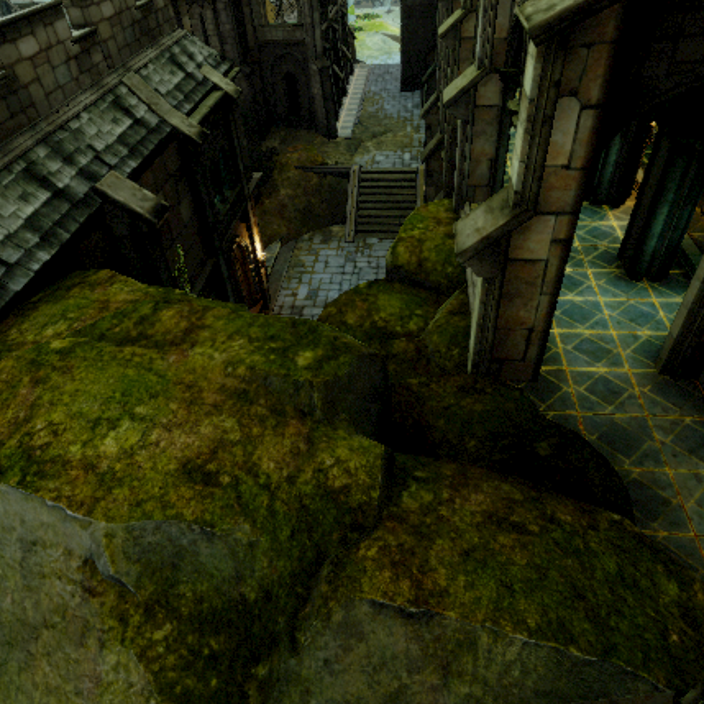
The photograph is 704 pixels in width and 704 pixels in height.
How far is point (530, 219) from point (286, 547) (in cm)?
480

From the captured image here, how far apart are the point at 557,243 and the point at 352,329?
16.9 feet

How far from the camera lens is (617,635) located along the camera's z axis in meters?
4.05

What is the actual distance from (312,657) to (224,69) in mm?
19124

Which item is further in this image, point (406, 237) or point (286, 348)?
point (406, 237)

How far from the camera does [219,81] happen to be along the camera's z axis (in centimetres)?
1731

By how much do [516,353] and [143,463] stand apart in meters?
5.76

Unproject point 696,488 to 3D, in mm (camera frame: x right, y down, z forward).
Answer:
(4701, 1824, 7275)

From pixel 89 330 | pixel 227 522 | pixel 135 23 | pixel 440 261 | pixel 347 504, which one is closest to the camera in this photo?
pixel 227 522

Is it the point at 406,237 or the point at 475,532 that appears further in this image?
the point at 406,237

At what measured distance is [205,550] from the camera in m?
4.71

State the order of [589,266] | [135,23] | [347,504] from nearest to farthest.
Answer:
[347,504], [589,266], [135,23]

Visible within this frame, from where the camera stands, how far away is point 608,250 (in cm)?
1130

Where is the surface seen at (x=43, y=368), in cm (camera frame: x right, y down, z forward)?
(-333, 15, 576)

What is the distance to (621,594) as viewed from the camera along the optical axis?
14.4 feet

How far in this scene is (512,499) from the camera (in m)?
5.39

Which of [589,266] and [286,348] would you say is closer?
[286,348]

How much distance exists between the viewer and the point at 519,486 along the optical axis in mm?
5714

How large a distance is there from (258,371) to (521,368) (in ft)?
15.5

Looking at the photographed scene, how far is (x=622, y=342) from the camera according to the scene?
930cm

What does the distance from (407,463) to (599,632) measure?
2359 millimetres

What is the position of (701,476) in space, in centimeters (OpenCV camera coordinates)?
(485, 170, 739)

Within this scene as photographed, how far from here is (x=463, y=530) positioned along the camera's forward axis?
4912 millimetres
